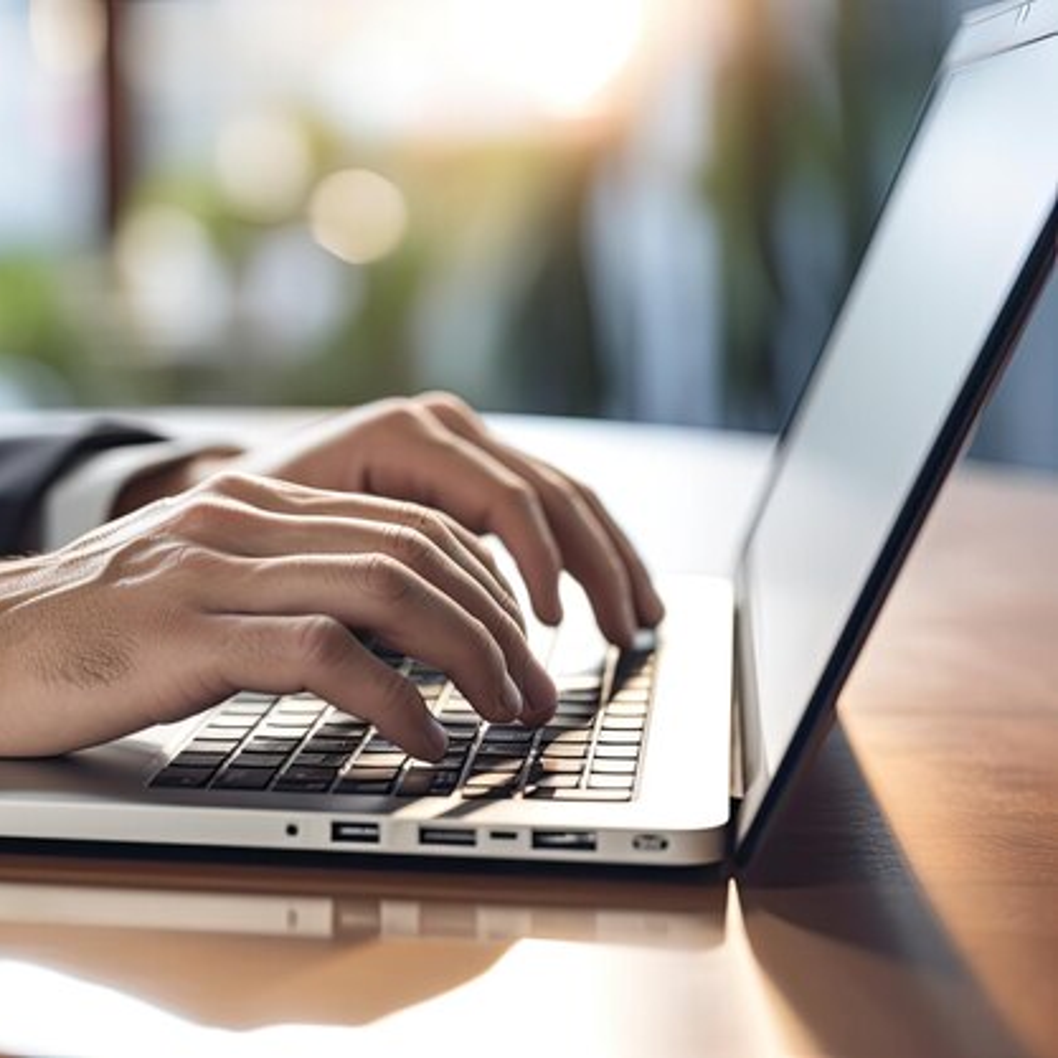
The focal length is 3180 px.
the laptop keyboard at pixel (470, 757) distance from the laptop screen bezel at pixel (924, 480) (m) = 0.153
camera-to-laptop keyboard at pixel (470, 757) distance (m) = 0.823
